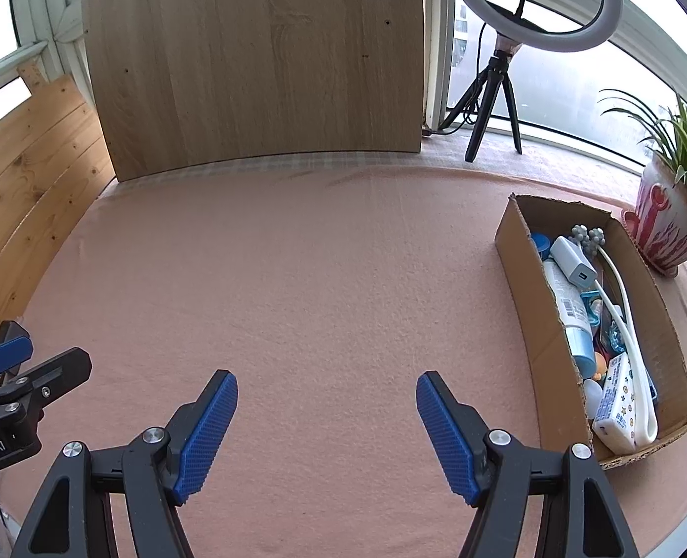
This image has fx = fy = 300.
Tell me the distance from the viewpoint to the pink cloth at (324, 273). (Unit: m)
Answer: 0.290
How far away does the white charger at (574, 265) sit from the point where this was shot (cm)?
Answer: 21.9
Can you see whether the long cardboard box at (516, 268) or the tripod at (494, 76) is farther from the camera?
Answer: tripod
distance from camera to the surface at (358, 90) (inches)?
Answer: 15.0
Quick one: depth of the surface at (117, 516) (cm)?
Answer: 13.7
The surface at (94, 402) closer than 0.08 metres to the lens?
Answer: no
